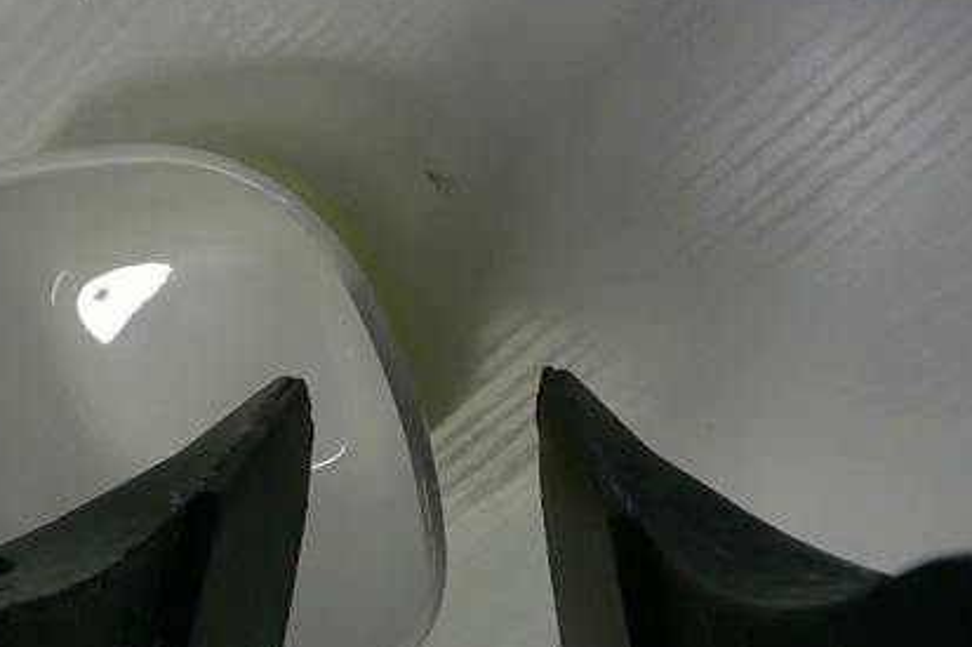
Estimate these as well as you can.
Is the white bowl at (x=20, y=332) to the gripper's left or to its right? left
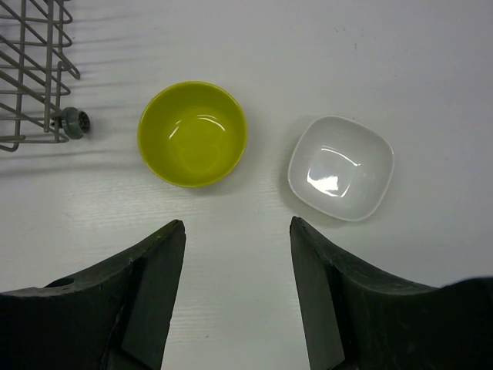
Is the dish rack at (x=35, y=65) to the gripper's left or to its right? left
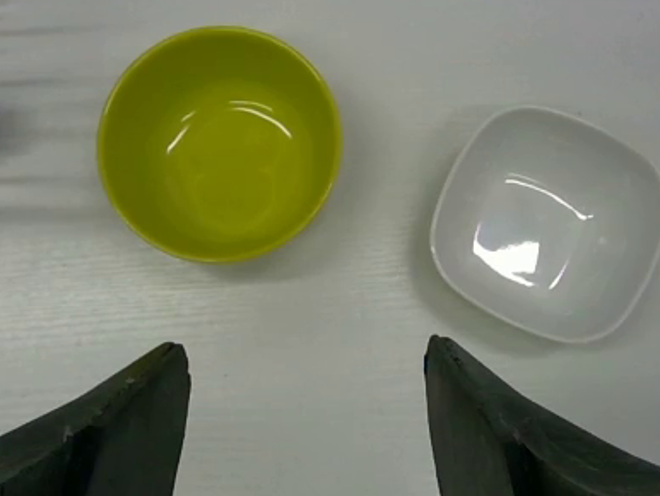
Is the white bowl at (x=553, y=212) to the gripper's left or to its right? right
